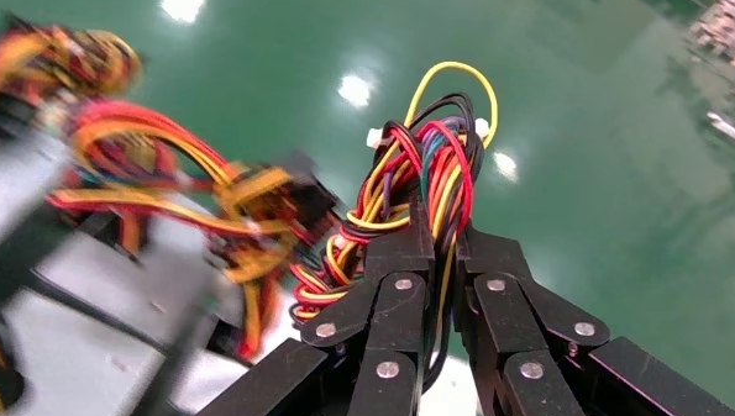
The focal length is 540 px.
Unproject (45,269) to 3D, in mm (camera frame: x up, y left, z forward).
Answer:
(-27, 143, 248)

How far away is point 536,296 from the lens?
11.1 centimetres

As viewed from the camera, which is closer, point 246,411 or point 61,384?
point 246,411

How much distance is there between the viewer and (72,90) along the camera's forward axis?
31.9 cm

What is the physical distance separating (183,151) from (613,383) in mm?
214

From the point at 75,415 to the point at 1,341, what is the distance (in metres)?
0.040

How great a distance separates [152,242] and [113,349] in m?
0.058

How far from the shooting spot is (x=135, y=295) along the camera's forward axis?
0.847 feet

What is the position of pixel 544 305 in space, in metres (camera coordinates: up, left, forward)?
(-0.020, -0.036, 0.107)

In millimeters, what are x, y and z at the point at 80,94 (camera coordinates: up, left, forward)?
(66, 166, 324)

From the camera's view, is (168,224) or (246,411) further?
(168,224)

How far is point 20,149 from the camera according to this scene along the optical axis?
0.278 m

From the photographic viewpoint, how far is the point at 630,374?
0.088 m

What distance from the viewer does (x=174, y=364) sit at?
0.826 ft

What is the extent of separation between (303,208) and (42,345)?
12.1 centimetres

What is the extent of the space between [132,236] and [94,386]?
73mm

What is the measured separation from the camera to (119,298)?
25.4 cm

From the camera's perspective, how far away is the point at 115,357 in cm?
24.0

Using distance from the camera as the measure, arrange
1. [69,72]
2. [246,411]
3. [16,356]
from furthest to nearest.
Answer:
[69,72], [16,356], [246,411]

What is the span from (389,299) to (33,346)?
18.7 centimetres

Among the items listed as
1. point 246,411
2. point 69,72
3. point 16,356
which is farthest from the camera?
point 69,72

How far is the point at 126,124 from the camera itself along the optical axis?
0.808 ft
